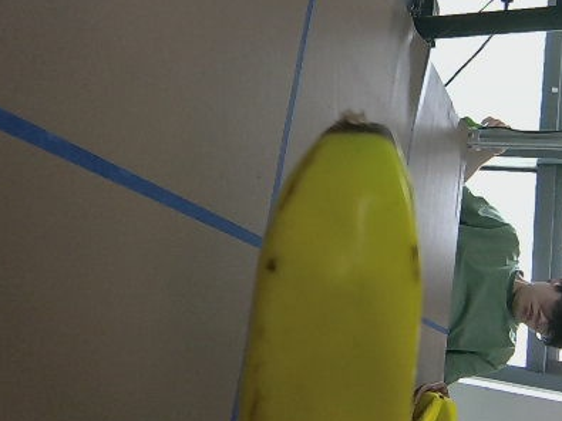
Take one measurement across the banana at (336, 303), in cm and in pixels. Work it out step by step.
True size ≈ 3.4 cm
Opposite edges: (253, 296), (421, 312)
Size in pixels = sqrt((421 - 253)^2 + (312 - 296)^2) = 169 px
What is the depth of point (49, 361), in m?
0.355
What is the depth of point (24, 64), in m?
0.334
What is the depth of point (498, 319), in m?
1.963
